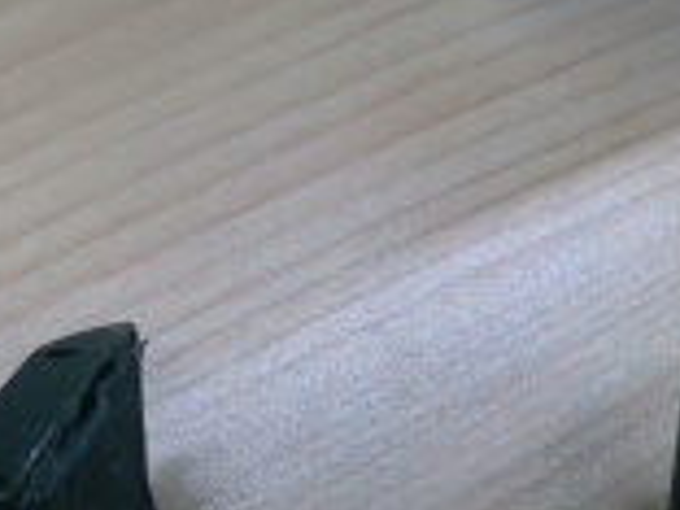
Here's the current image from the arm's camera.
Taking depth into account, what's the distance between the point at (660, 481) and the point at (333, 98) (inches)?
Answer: Close to 2.8 inches.
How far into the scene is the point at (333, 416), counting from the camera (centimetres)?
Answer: About 11.1 centimetres.
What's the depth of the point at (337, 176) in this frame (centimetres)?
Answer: Somewhere near 13.2 centimetres.
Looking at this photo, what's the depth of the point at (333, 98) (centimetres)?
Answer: Estimated at 14.1 centimetres.
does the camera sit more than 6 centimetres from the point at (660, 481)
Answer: yes
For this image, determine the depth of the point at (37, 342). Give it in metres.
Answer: Estimated at 0.116 metres.
